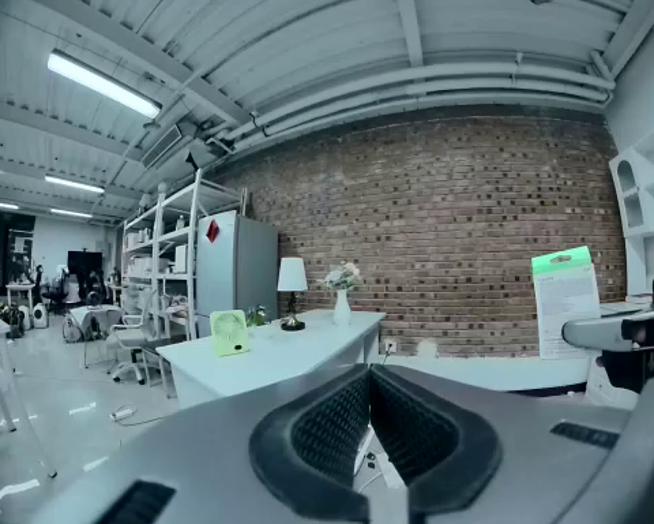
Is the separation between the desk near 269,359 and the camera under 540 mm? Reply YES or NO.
NO
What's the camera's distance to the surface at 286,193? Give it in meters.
roughly 2.12 m
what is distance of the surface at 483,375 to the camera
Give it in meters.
roughly 1.19 m
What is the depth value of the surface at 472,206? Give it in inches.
roughly 52 in
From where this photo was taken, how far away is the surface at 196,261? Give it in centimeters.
roughly 178 cm
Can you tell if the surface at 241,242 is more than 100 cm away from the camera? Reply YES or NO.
YES
